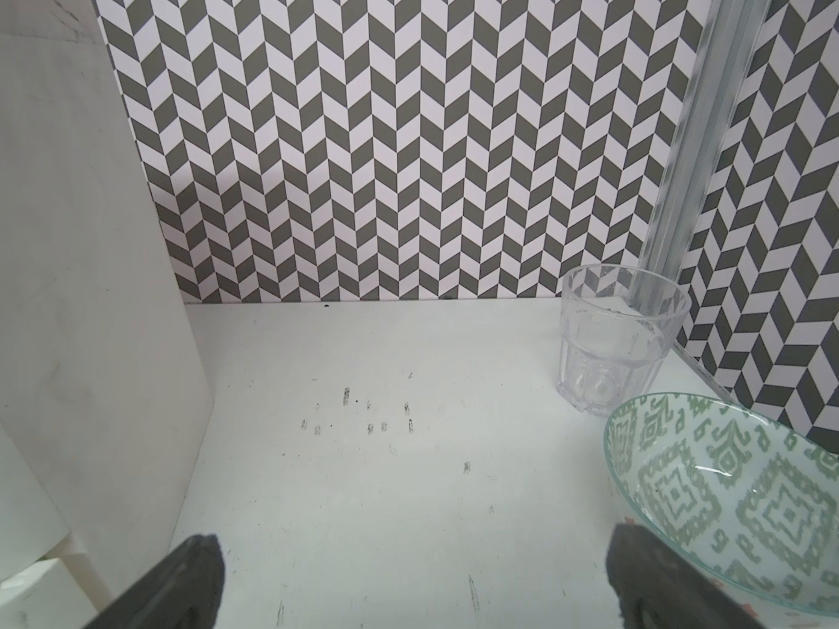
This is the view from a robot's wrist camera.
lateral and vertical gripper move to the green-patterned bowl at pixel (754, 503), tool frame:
right 20.2 centimetres / down 10.0 centimetres
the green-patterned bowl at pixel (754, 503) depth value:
22.1 centimetres
